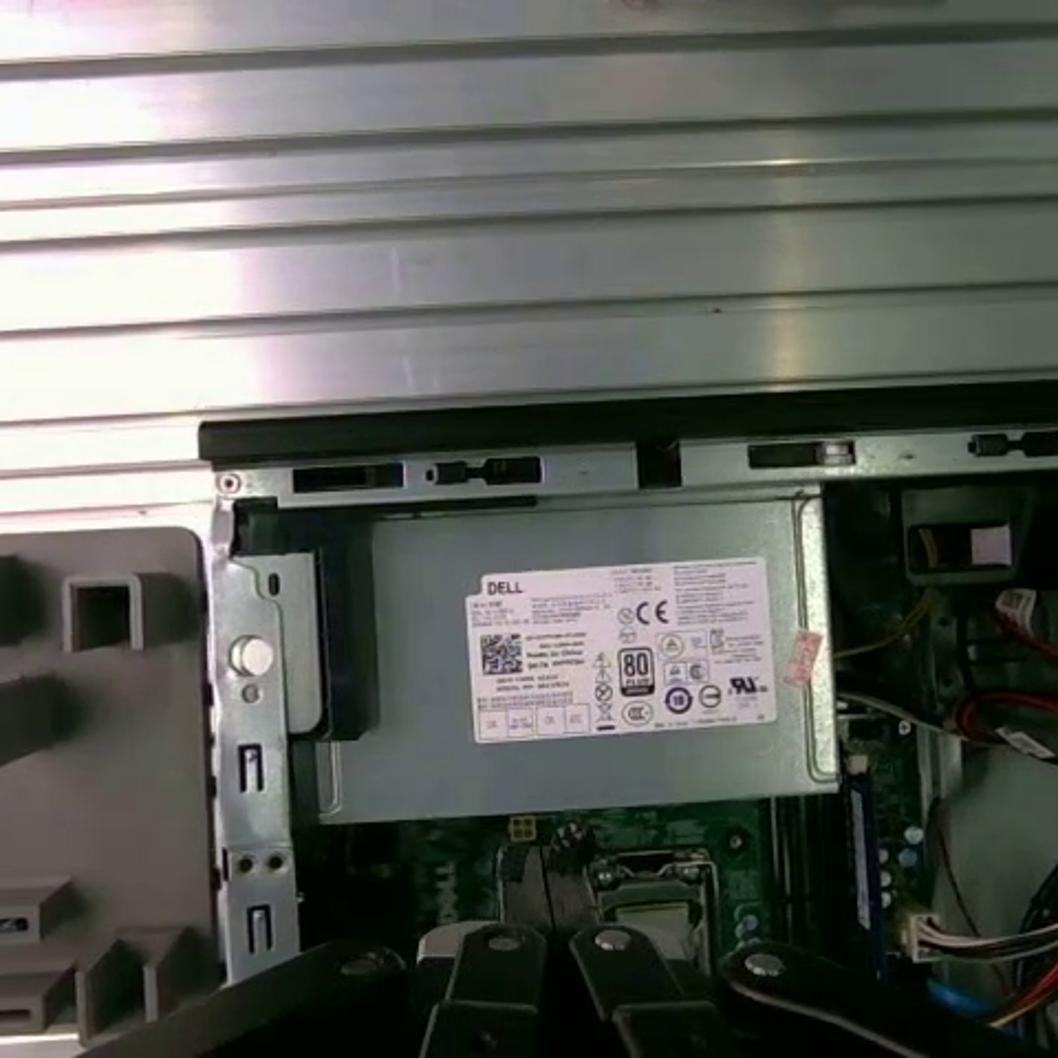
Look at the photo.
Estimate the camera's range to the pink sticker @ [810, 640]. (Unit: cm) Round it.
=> 22 cm
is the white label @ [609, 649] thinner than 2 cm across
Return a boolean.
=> False
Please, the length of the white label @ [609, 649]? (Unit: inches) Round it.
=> 3 in
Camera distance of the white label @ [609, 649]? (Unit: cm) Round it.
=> 22 cm
